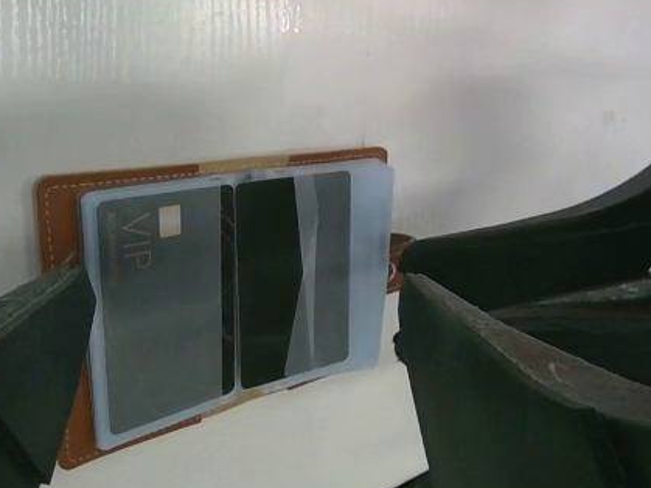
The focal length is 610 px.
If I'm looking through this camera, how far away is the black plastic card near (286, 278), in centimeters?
25.0
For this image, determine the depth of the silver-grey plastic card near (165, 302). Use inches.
8.7
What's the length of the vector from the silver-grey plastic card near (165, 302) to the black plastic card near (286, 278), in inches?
2.1
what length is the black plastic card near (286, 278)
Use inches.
3.4
